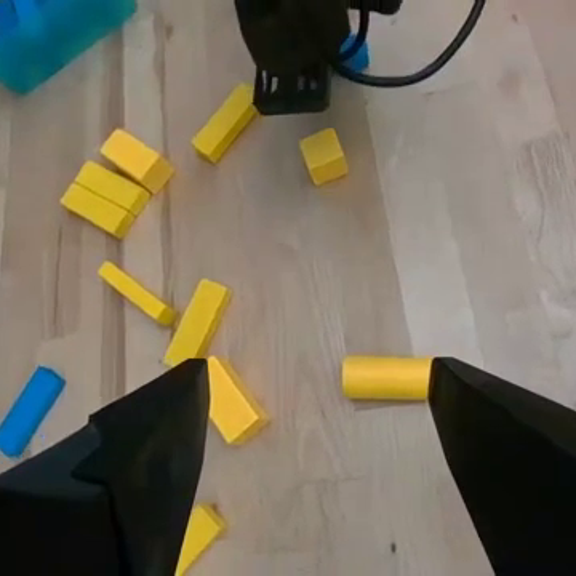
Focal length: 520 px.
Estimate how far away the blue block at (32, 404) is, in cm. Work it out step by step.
Actual span: about 7.7 cm
Edge pixels: (3, 451), (53, 372)
Span in the image = sqrt((53 - 3)^2 + (451 - 372)^2) = 93 px
Distance from the camera = focal length * actual span / span in the image = 520 * 7.7 / 93 = 43.1 cm
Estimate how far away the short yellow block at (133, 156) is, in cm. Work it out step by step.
Actual span: about 6.7 cm
Edge pixels: (109, 139), (167, 182)
Span in the image = sqrt((167 - 109)^2 + (182 - 139)^2) = 72 px
Distance from the camera = focal length * actual span / span in the image = 520 * 6.7 / 72 = 48.4 cm
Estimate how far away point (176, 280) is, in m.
0.447
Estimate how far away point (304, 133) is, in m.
0.454
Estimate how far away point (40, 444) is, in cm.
43.8
